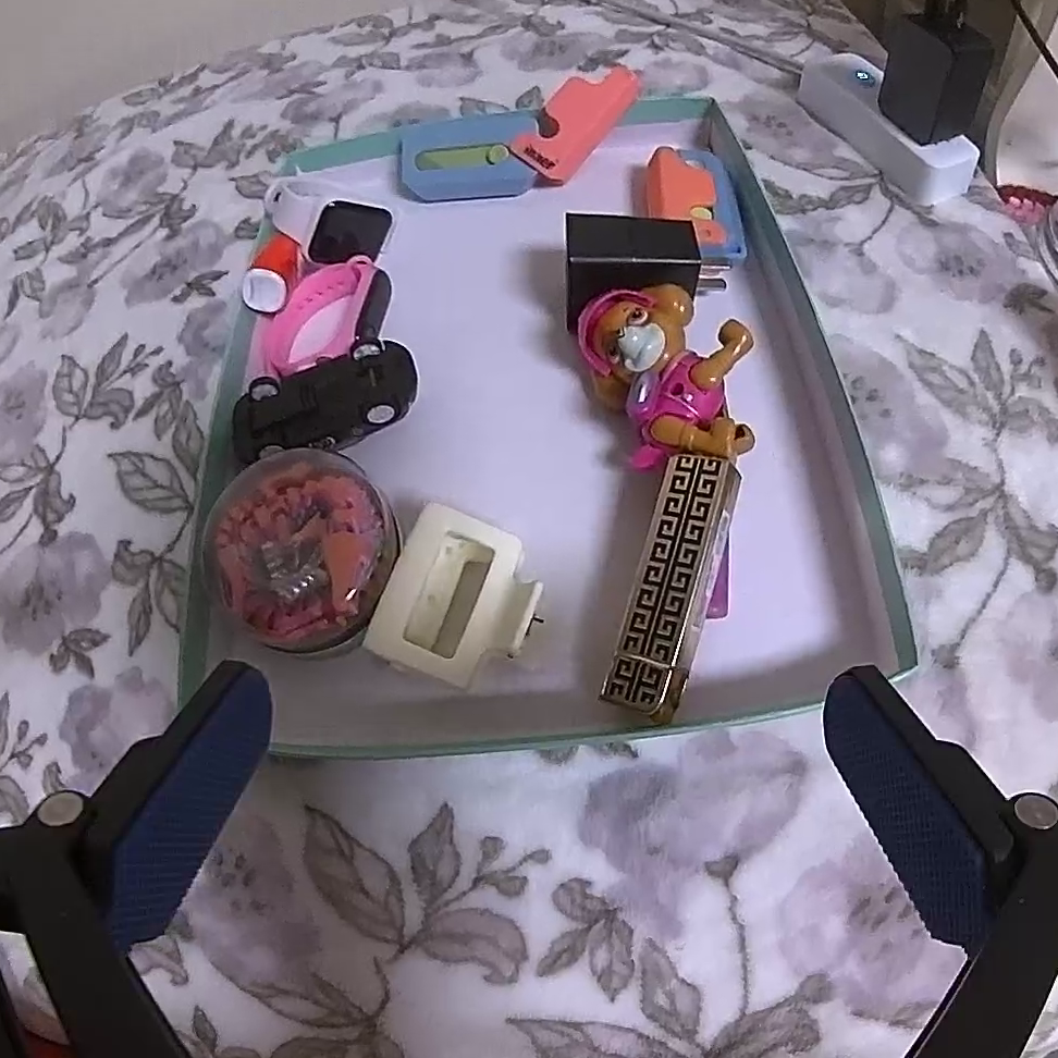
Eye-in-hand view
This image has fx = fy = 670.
> Suppose a detector swapped the horizontal pixel positions of the black toy car and the gold patterned bar, with x growing rightward. Would the x-value it gives the gold patterned bar be too large or too small?
A: too large
B: too small
B: too small
> Swinging the camera right or left: which one points it more at the pink watch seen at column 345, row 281?
A: right
B: left
B: left
> To close the gap between the black toy car and the gold patterned bar by moving only the gold patterned bar, which way should the arm slide it in the image, left or right?
A: right
B: left
B: left
> From the camera's view, can you rule out the pink watch being to the right of the charger?
A: yes
B: no
A: yes
